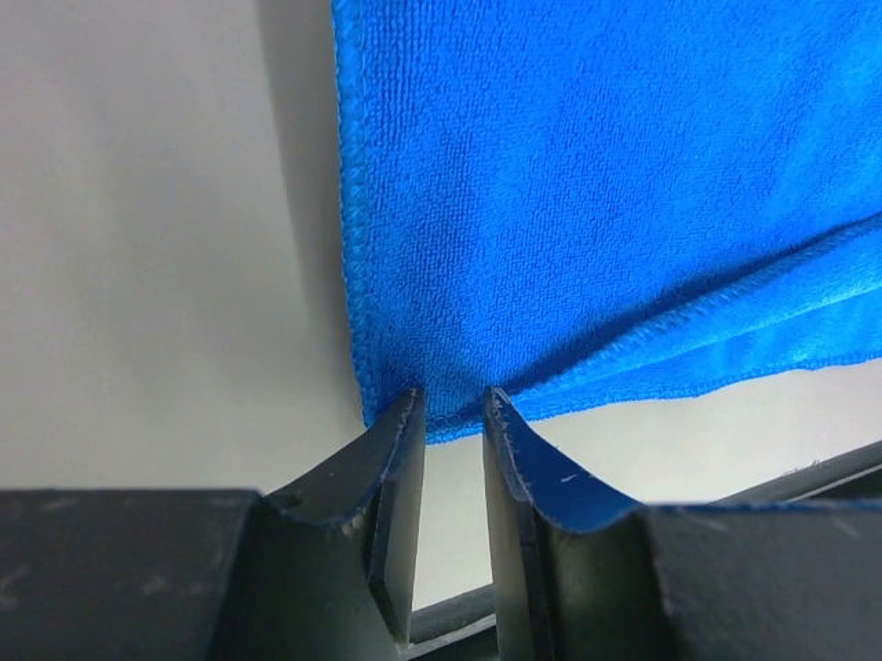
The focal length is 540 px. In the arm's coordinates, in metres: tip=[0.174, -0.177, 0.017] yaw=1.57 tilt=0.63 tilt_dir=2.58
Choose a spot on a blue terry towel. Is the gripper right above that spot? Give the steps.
Blue terry towel: pixel (611, 200)
Spot straight below the gripper: (446, 394)
Gap right in the picture ≈ 0.048 m
Gap up in the picture ≈ 0.052 m
Picture right, in the arm's axes = (cos(yaw), sin(yaw)) = (cos(1.57), sin(1.57)) = (0.001, 1.000)
Picture up, in the arm's axes = (-sin(yaw), cos(yaw)) = (-1.000, 0.001)
Move = gap right * picture right + gap up * picture up = 0.048 * (0.001, 1.000) + 0.052 * (-1.000, 0.001) = (-0.052, 0.048) m
Target = tip + move = (0.174, -0.177) + (-0.052, 0.048) = (0.122, -0.129) m
Distance to move = sqrt((-0.052)^2 + 0.048^2) = 0.071 m
Lined up (within 0.02 m)? 0.071 >= 0.02, so no
